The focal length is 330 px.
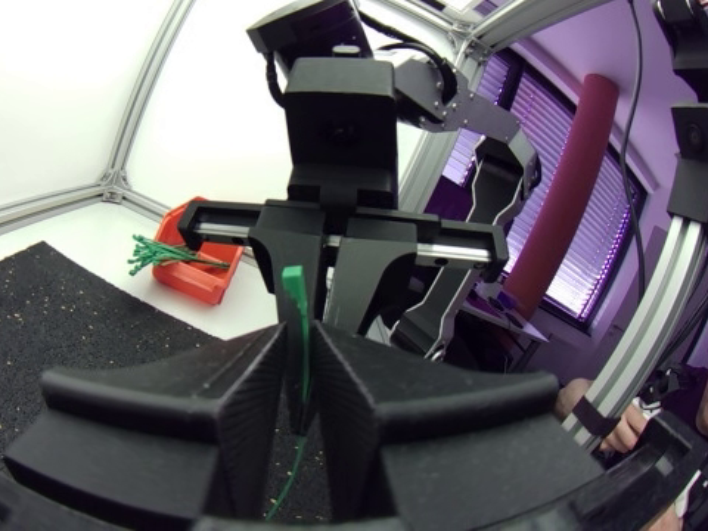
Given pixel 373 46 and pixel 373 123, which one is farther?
pixel 373 46

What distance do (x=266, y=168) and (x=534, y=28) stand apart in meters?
0.705

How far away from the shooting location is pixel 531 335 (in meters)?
1.680

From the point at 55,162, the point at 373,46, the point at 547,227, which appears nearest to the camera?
the point at 55,162

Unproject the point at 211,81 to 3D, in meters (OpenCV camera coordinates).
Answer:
(-0.334, -0.448, 0.670)

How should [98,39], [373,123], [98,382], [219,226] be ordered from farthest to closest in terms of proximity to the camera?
[98,39], [219,226], [373,123], [98,382]

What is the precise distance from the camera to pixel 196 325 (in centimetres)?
47.6

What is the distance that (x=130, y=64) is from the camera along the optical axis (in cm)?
55.1

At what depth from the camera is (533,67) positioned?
7.358 ft

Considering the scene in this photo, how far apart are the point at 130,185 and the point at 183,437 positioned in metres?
0.922

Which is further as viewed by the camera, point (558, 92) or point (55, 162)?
point (558, 92)

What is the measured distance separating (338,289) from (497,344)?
6.143 ft

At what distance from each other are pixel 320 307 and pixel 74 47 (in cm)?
67.1

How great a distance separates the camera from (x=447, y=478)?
0.034m

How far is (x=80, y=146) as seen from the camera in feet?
1.720

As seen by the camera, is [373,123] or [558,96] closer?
[373,123]

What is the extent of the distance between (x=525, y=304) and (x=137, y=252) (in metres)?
2.429

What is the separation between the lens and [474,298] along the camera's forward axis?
5.835 ft

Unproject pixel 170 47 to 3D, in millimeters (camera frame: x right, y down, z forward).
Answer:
(-442, -548, 613)

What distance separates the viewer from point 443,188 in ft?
6.080

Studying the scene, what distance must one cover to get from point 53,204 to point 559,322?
371.7 cm

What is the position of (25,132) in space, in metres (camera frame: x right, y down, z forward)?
(-0.564, -0.228, 0.333)

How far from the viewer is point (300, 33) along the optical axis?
13.8cm
